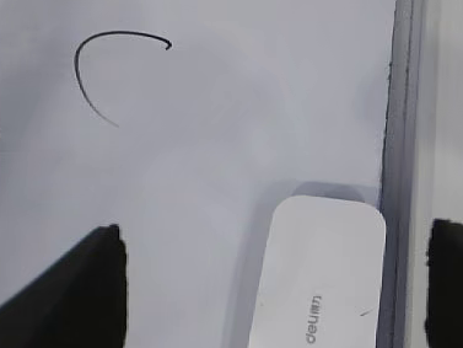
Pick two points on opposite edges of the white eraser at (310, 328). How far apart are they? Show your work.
Actual size ~ 6.0 cm
Edge pixels: (253, 322), (375, 335)
Size in pixels = sqrt((375 - 253)**2 + (335 - 322)**2) = 123 px
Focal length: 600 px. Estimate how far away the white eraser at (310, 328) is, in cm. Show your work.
Depth = focal length * actual size / size in pixels = 600 * 6.0 / 123 = 29.3 cm
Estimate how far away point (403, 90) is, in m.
0.377
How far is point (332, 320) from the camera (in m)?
0.295
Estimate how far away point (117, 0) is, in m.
0.438
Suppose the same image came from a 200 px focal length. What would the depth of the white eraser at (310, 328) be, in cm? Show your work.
Depth = focal length * actual size / size in pixels = 200 * 6.0 / 123 = 9.8 cm
